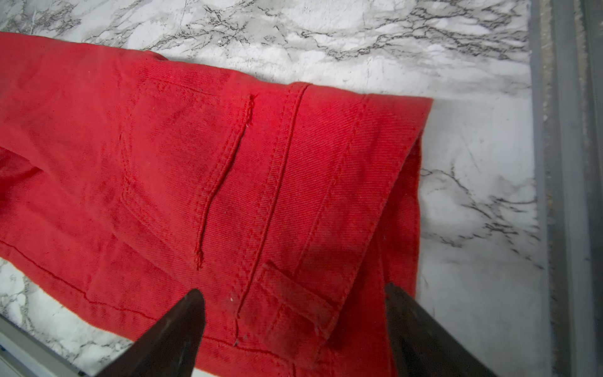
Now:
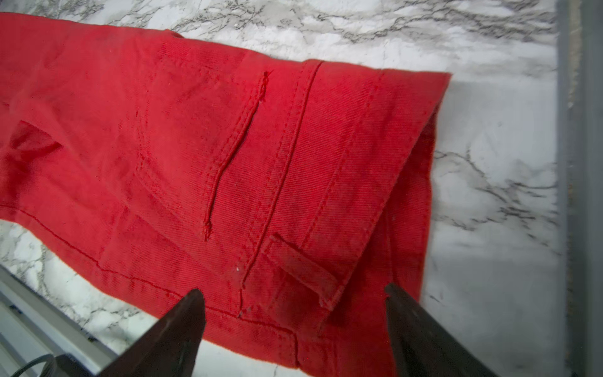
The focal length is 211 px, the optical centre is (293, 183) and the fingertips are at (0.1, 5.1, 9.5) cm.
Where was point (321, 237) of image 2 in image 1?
[314, 264]
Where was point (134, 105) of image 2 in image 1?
[117, 129]
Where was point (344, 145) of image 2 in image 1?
[332, 171]
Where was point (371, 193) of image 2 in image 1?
[361, 217]
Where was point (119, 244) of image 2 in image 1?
[107, 274]
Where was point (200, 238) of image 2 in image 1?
[192, 267]
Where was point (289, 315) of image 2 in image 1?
[286, 345]
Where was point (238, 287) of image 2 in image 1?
[233, 317]
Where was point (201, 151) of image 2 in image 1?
[189, 179]
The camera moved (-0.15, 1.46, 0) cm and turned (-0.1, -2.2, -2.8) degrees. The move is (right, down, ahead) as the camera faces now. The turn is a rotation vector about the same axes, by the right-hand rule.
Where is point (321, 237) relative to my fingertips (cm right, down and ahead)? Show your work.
Same point in image 1: (314, 264)
Lens distortion: small, but non-square pixels can throw off triangulation
Estimated depth: about 12.1 cm
Right of the camera: about 1.6 cm
Down from the camera: about 2.9 cm
From the fingertips = (right, down, depth) - fingertips = (1.6, 2.9, 12.1) - (0.1, 5.1, 9.5) = (1.5, -2.2, 2.6) cm
If I closed now, would that point be between the fingertips? no
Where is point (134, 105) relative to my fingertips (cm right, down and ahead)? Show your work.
Same point in image 1: (117, 129)
Lens distortion: small, but non-square pixels can throw off triangulation
Estimated depth: about 20.7 cm
Right of the camera: about -15.6 cm
Down from the camera: about -7.1 cm
From the fingertips = (right, down, depth) - fingertips = (-15.6, -7.1, 20.7) - (0.1, 5.1, 9.5) = (-15.7, -12.2, 11.2) cm
If I closed now, would that point be between the fingertips? no
